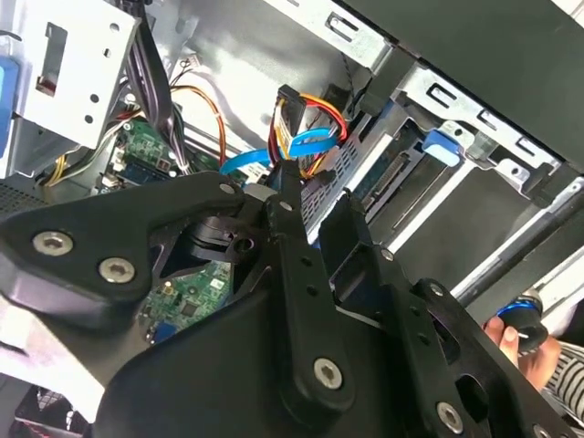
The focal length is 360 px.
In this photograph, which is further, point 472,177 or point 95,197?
point 472,177

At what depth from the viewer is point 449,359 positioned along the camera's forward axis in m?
0.100

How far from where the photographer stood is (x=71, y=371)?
61mm

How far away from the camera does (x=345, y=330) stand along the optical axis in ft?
0.278

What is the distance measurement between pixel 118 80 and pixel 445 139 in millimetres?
143

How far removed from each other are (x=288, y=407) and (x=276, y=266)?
0.034 metres

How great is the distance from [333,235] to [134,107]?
214mm

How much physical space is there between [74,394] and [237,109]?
0.277m

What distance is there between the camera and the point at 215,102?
12.09 inches

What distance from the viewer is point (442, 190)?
17.8 centimetres

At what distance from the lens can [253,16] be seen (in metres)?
0.273

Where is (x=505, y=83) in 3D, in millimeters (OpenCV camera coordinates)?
(79, -49, 132)

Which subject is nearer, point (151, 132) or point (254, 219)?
point (254, 219)

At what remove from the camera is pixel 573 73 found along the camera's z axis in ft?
0.426

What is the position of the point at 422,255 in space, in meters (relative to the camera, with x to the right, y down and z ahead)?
(0.097, 0.028, 0.264)

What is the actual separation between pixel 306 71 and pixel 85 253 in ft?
0.870

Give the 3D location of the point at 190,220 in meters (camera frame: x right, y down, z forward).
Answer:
(-0.026, 0.001, 0.094)

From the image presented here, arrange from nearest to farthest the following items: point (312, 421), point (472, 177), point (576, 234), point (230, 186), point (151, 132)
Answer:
1. point (312, 421)
2. point (230, 186)
3. point (576, 234)
4. point (472, 177)
5. point (151, 132)

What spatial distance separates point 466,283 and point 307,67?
0.664 feet

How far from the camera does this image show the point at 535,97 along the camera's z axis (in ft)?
0.441

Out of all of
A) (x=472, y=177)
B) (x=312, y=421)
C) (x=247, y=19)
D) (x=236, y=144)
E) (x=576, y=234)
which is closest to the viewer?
(x=312, y=421)

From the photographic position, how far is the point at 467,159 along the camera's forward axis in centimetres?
16.6

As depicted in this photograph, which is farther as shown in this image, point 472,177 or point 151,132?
point 151,132
